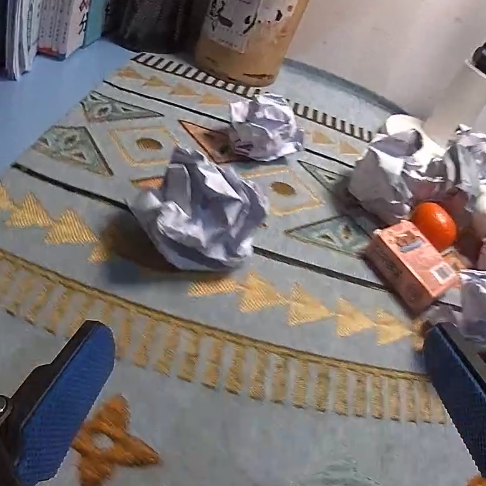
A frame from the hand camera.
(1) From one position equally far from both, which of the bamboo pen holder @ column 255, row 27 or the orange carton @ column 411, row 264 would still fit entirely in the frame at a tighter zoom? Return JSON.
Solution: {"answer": "the orange carton"}
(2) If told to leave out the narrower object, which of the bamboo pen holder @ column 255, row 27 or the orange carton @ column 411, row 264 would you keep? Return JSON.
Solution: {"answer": "the bamboo pen holder"}
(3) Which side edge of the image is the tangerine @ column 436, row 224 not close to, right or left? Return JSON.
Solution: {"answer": "left"}
